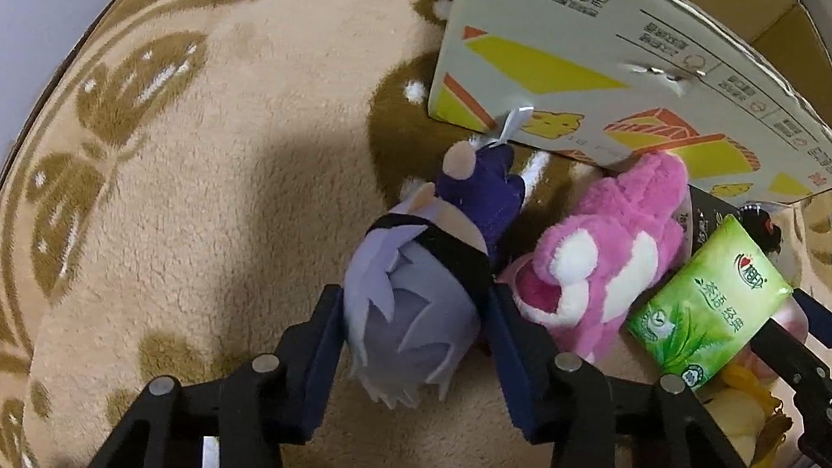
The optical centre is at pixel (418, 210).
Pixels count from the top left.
**Can you work out the 3D position of the green tissue pack relative to the camera? Please use x forward, y left, z up and give the numbers in m.**
(0.116, -0.132, -0.052)

**Compute the position of the pink plush bear relative to the camera in m. Axis convention: x forward, y left, z up.**
(0.114, -0.066, -0.022)

**If the camera's axes are x forward, y left, z up, what are the coordinates of the purple-haired doll relative to the camera, in m?**
(0.099, 0.000, -0.033)

